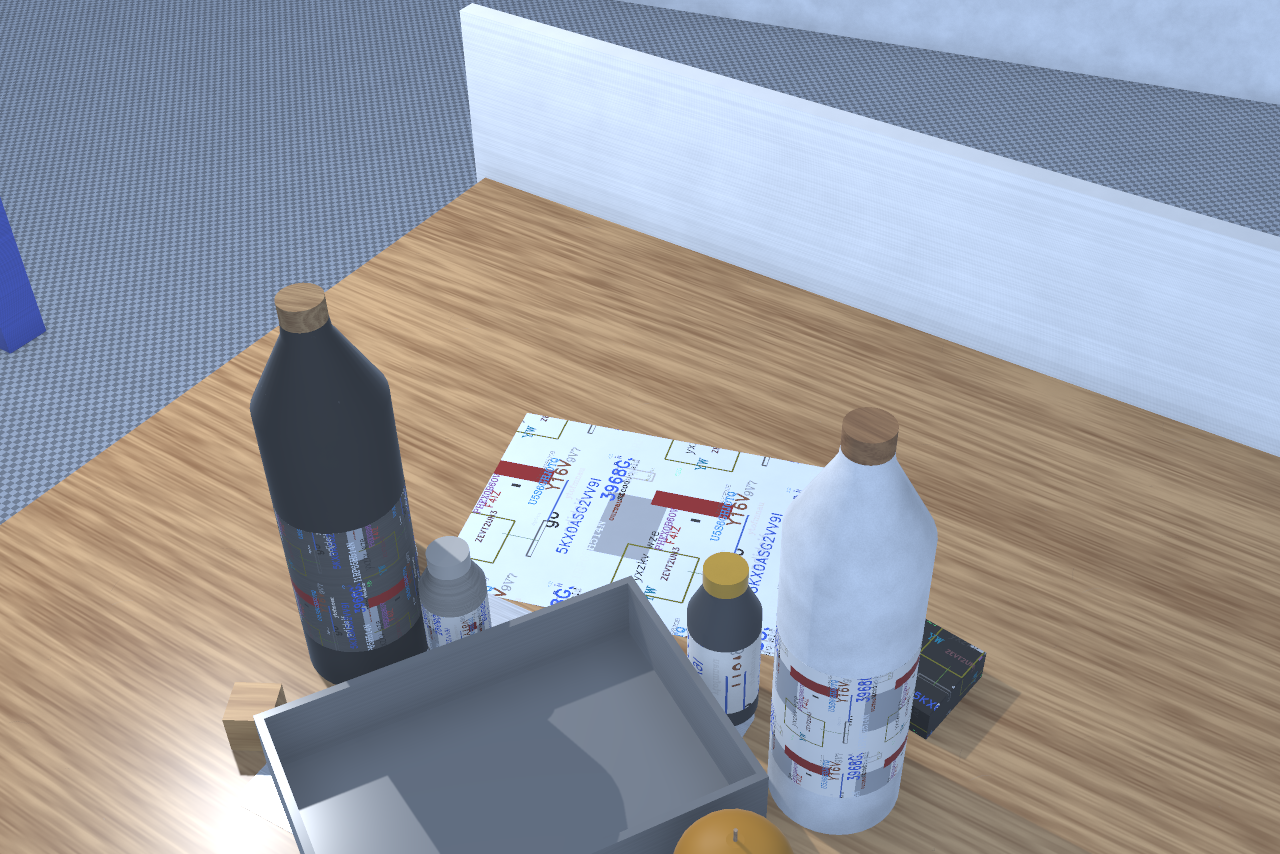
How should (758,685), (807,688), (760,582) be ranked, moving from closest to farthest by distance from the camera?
(807,688), (758,685), (760,582)

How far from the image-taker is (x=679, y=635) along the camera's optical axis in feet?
3.623

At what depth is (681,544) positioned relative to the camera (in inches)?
46.29

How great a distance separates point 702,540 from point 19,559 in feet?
1.757

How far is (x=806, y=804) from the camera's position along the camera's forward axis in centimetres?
96.1

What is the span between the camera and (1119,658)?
1080 mm

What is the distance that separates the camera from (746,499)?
3.981 feet

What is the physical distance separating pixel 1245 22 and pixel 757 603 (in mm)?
2325

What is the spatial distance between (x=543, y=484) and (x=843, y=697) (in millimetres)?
416

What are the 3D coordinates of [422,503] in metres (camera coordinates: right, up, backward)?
(-0.176, -0.062, -1.217)

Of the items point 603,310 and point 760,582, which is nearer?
point 760,582

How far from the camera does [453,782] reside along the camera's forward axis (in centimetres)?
100.5

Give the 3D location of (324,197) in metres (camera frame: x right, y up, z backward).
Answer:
(-0.574, 0.418, -2.734)

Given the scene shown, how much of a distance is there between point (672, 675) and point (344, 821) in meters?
0.239

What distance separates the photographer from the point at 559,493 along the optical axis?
4.013 ft

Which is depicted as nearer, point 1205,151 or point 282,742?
point 282,742

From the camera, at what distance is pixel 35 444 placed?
222.5 cm

